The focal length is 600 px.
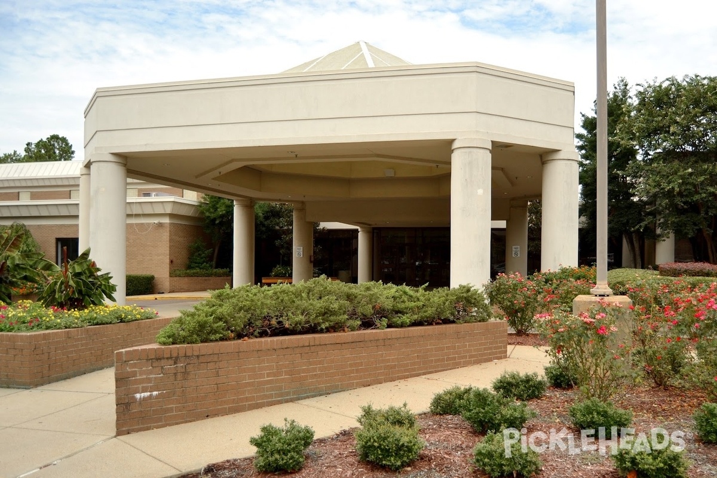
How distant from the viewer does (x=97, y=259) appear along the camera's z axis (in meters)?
16.0

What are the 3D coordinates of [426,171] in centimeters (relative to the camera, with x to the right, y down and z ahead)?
(264, -262, 2328)

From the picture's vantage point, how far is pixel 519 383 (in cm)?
697

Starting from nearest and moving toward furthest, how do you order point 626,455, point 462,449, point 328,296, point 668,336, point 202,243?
point 626,455 → point 462,449 → point 668,336 → point 328,296 → point 202,243

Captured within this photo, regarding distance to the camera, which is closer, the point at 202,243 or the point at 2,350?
the point at 2,350

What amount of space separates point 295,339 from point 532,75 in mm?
10395

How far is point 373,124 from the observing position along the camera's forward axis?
14.5 meters

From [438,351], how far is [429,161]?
971cm

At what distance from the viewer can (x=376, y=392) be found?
7.93 m

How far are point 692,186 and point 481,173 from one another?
15816mm

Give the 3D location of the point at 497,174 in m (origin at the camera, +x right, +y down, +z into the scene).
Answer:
(4.63, -2.14, 20.11)

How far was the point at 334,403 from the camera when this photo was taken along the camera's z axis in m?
7.42

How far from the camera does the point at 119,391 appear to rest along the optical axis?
6.36 meters

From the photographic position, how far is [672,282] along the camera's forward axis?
13.4 m

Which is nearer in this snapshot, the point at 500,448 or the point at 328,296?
the point at 500,448

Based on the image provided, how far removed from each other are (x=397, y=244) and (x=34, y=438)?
30211 mm

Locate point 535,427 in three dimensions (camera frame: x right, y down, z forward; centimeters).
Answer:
(171, 182, 583)

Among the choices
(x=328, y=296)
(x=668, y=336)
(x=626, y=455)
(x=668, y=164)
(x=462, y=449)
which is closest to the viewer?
(x=626, y=455)

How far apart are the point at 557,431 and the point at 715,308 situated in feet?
7.48

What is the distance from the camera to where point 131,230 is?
31.8 meters

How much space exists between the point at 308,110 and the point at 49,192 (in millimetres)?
26562

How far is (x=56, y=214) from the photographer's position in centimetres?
3303

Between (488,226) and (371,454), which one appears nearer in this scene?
(371,454)
